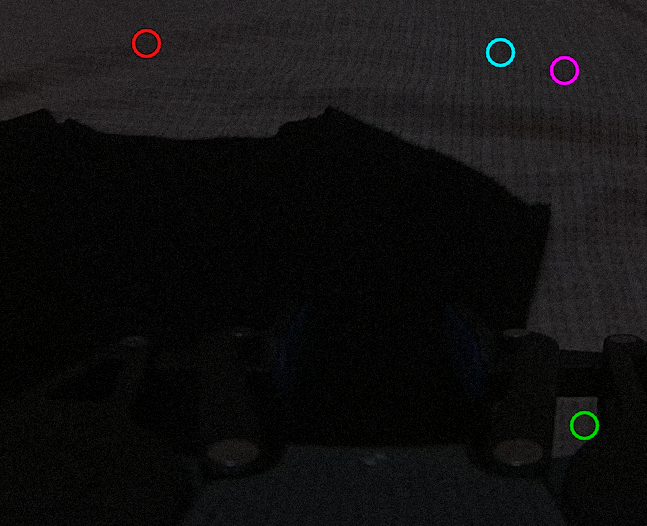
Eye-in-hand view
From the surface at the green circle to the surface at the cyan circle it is 0.27 m.
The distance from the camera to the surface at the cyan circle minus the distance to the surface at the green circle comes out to 0.17 m.
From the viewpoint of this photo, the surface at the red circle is 0.36 m away.
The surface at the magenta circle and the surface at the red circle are 0.33 m apart.
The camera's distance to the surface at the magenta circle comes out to 0.29 m.
